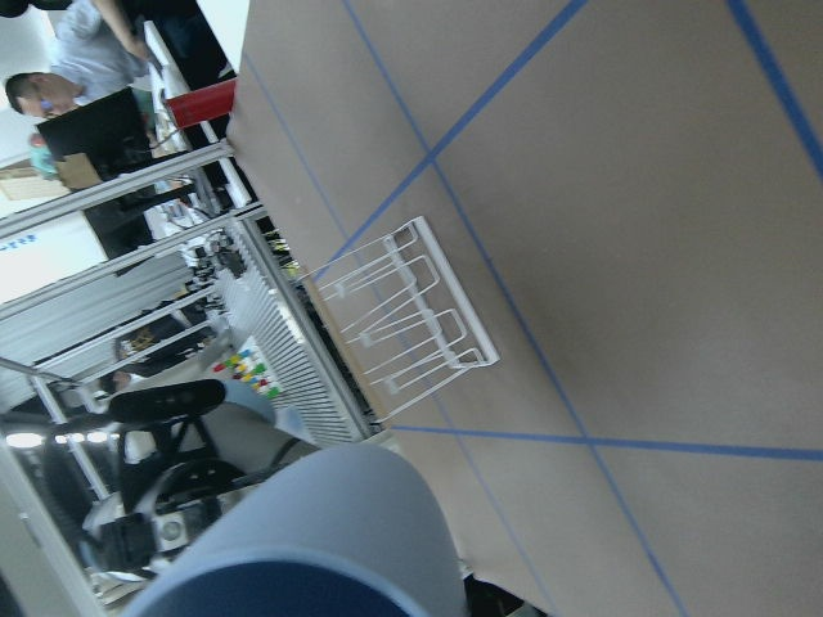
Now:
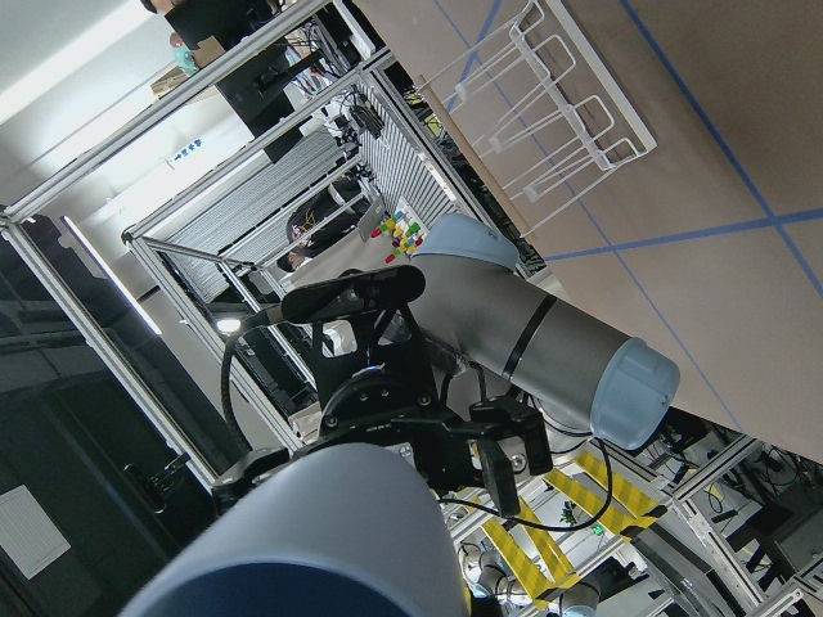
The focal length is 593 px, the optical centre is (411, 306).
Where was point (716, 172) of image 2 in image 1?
[545, 393]
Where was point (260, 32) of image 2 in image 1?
[140, 173]
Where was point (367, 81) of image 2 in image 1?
[236, 227]
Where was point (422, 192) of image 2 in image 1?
[274, 336]
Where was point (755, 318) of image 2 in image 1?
[569, 515]
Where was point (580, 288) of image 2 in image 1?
[420, 459]
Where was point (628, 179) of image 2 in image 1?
[473, 380]
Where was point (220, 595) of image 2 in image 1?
on the gripper
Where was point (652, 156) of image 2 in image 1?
[495, 367]
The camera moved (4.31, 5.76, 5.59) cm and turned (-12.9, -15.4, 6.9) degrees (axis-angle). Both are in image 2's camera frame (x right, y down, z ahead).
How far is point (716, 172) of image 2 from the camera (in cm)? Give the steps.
Match in image 1: (545, 393)
Lens distortion: small
Corrected for the turn = (545, 393) rotated by (12.9, 15.4, -6.9) degrees = (730, 232)
Parallax in y = 232 - 172 = 60 px
Pixels from centre = 232 - 306 = -74 px
Depth = (focal length * move down - pixels from centre * move ahead) / parallax = (593 * 5.76 - (-74) * 5.59) / 60 = (3415.68 - (-413.66)) / 60 = 3829.34 / 60 = 63.8 cm
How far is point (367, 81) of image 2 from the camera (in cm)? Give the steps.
Match in image 1: (236, 227)
Lens distortion: small
Corrected for the turn = (236, 227) rotated by (12.9, 15.4, -6.9) degrees = (379, 104)
Parallax in y = 104 - 81 = 23 px
Pixels from centre = 104 - 306 = -202 px
Depth = (focal length * move down - pixels from centre * move ahead) / parallax = (593 * 5.76 - (-202) * 5.59) / 23 = (3415.68 - (-1129.18)) / 23 = 4544.86 / 23 = 197.6 cm
